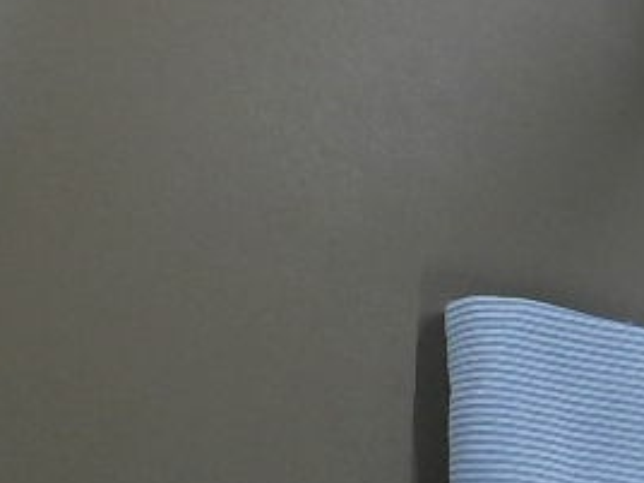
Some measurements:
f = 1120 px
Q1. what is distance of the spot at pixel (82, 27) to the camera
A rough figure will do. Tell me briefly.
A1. Around 33 cm.

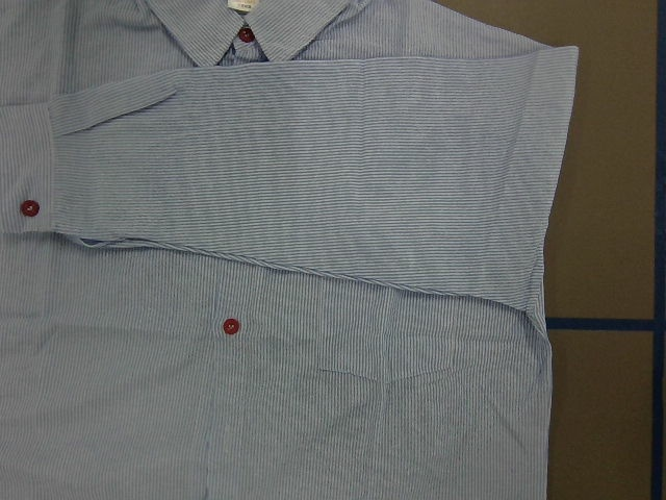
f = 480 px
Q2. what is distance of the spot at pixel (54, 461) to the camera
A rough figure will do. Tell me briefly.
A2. Around 38 cm.

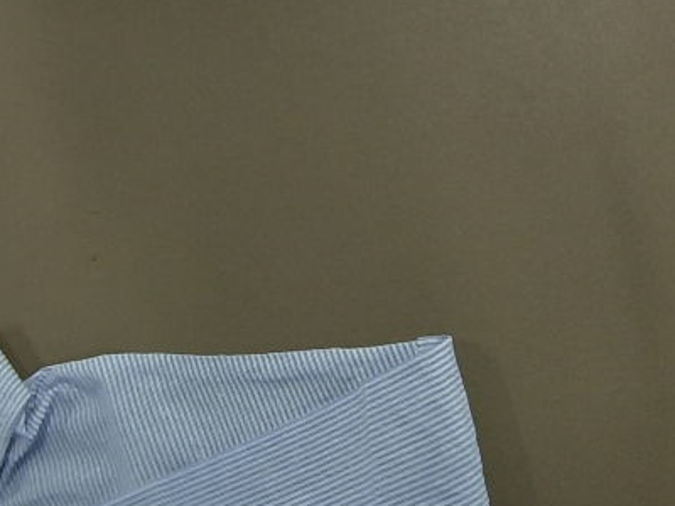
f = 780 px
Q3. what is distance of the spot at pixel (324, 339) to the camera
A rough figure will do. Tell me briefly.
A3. Around 32 cm.

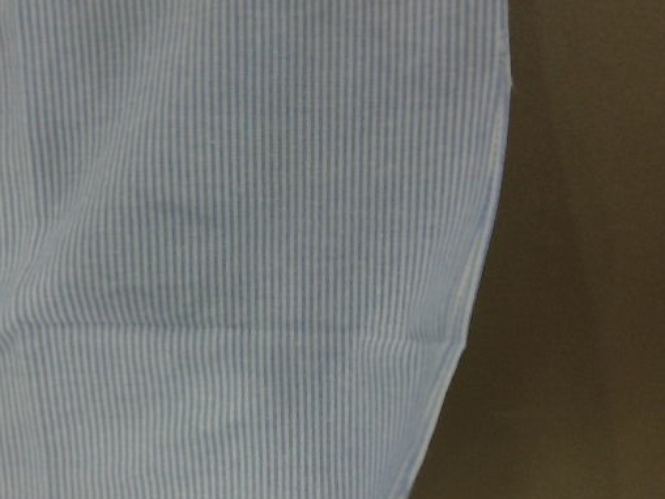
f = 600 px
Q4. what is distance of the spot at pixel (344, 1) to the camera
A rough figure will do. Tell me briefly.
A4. Around 19 cm.

